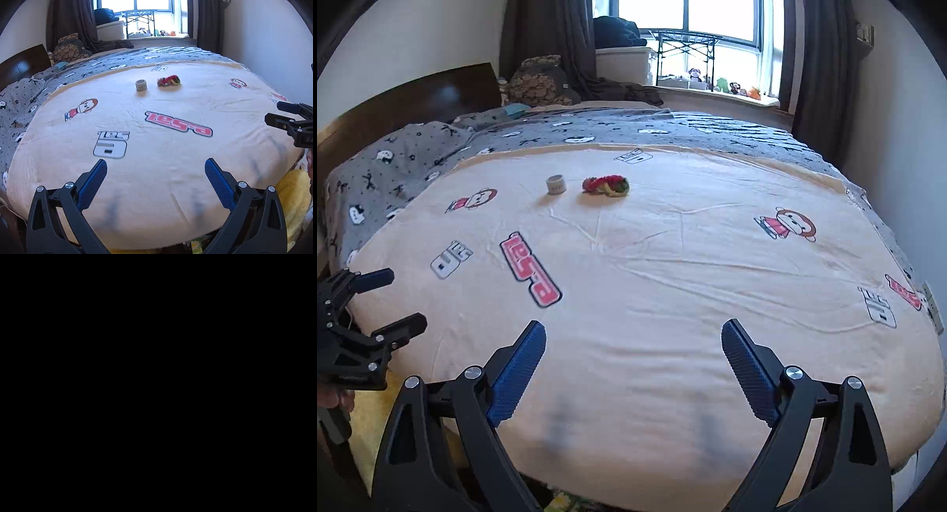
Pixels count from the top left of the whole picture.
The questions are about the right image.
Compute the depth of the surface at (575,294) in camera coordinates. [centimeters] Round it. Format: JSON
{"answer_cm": 24}

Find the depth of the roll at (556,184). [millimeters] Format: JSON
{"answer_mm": 386}

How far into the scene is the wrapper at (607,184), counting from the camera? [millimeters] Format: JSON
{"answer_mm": 372}

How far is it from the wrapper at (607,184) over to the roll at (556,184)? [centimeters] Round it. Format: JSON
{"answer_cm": 9}

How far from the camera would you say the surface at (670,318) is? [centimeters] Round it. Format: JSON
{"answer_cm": 21}

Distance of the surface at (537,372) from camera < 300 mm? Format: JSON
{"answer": true}

